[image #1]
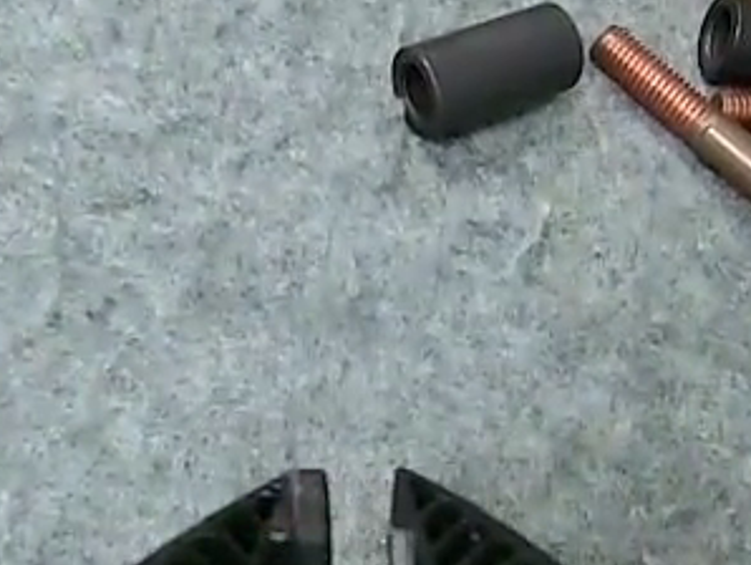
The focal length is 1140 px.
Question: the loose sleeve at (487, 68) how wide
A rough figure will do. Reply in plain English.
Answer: Width-wise, the loose sleeve at (487, 68) comes in at 20 millimeters.

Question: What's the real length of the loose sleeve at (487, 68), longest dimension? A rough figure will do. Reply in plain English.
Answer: The physical length of the loose sleeve at (487, 68) comes to roughly 39 millimeters.

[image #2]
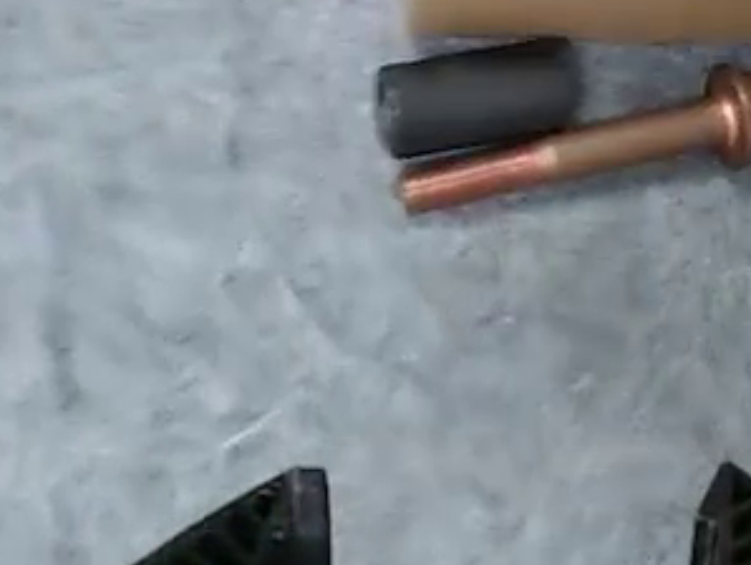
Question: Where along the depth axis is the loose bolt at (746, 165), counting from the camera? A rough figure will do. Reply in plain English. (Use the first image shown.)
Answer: Measured from the camera, the loose bolt at (746, 165) is 226 millimeters away.

